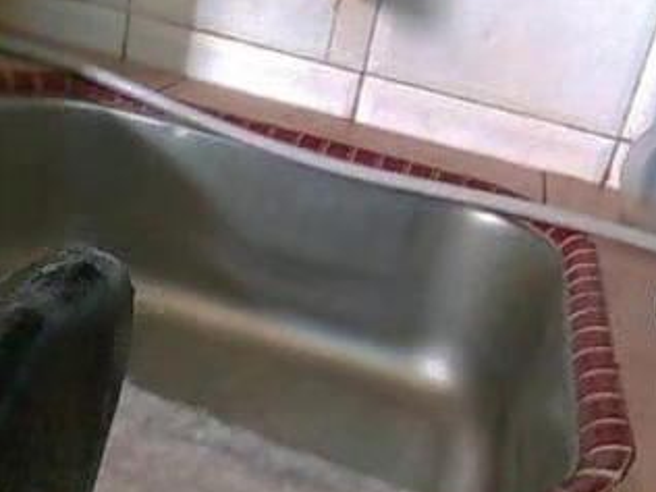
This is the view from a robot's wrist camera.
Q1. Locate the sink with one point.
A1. (289, 289)

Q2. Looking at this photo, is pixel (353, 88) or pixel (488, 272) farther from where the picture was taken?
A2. Pixel (353, 88).

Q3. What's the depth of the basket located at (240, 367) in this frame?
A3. Not in view.

